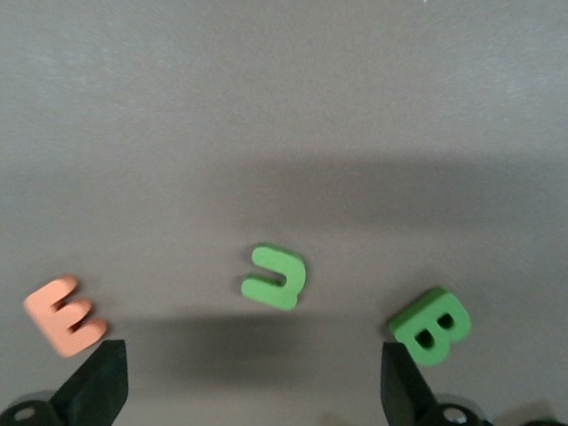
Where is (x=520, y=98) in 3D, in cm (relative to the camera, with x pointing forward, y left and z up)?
(18.3, -10.0, 4.9)

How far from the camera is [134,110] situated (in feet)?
0.583

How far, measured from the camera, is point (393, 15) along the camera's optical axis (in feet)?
0.574

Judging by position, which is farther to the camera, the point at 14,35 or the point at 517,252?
the point at 517,252

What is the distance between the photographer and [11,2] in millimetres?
168

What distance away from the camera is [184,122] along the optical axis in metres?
0.179

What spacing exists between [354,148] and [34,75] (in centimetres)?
13.3

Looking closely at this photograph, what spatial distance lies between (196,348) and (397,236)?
10.2cm

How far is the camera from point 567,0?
17.7cm

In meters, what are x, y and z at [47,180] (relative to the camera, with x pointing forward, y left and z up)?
(0.181, 0.099, 0.014)

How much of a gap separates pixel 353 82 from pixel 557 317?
143 mm

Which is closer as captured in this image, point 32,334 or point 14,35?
point 14,35

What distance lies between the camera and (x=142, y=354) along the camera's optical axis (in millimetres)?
197

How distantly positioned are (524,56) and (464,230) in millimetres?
77

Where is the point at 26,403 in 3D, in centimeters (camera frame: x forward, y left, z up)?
(10.8, 6.3, -4.7)

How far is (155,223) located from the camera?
187 mm

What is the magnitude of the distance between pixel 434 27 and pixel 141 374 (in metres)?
0.196

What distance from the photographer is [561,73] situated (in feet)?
0.597

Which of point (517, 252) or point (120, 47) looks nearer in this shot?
point (120, 47)

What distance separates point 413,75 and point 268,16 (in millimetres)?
64

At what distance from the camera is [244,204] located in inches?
7.35
